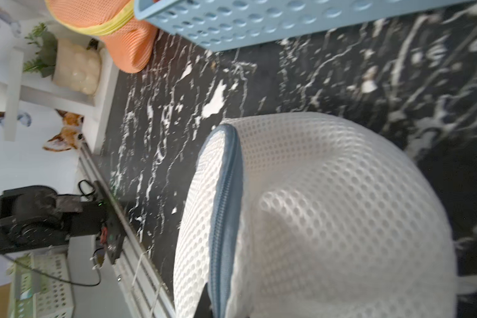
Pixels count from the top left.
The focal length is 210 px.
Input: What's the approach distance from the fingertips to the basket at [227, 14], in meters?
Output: about 0.115 meters
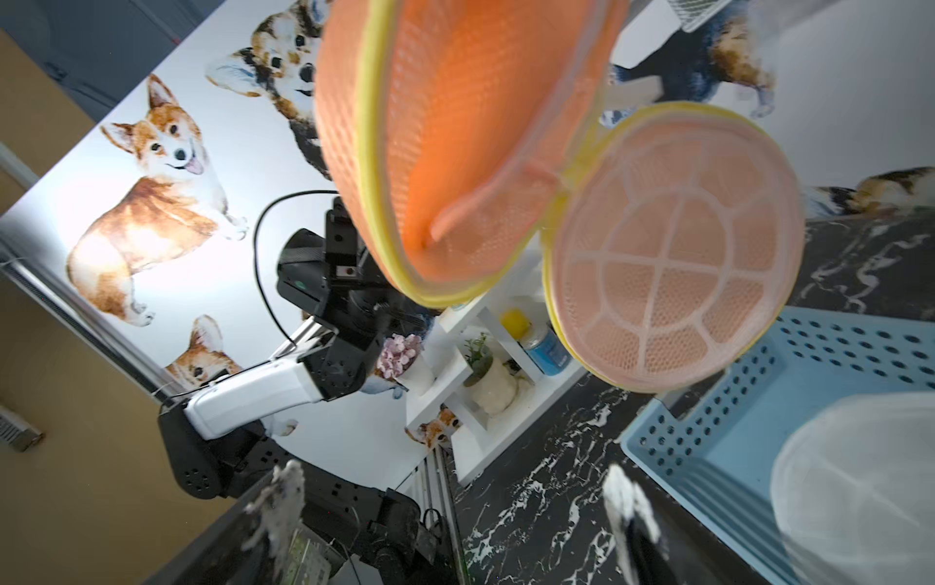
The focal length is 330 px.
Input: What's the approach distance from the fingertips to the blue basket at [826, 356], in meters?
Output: about 0.202 meters
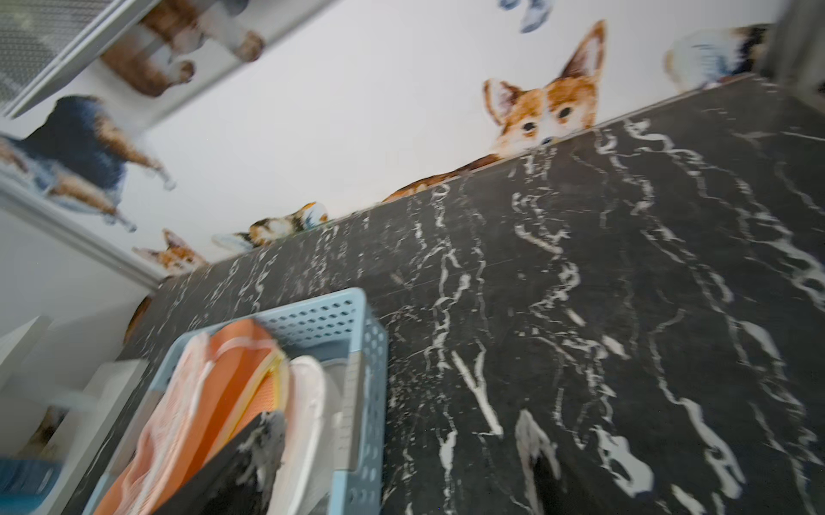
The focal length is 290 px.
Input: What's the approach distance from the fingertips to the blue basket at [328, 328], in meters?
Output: about 0.216 meters
